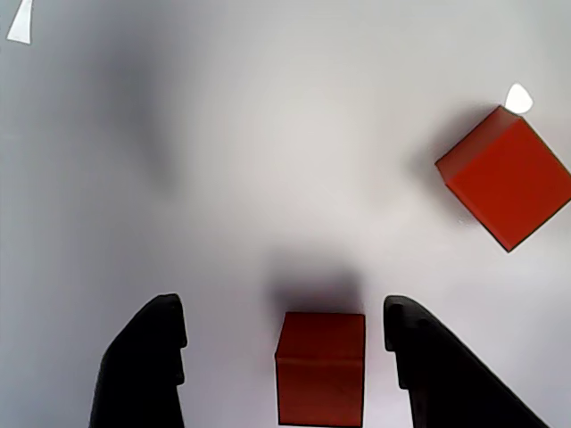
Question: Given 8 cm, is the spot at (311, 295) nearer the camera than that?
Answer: no

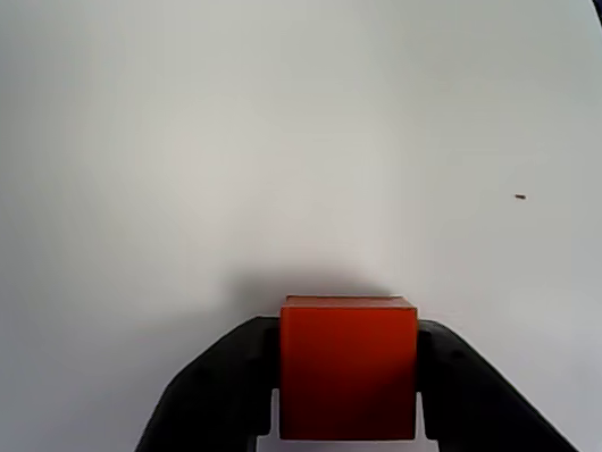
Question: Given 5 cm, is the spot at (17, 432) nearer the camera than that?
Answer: no

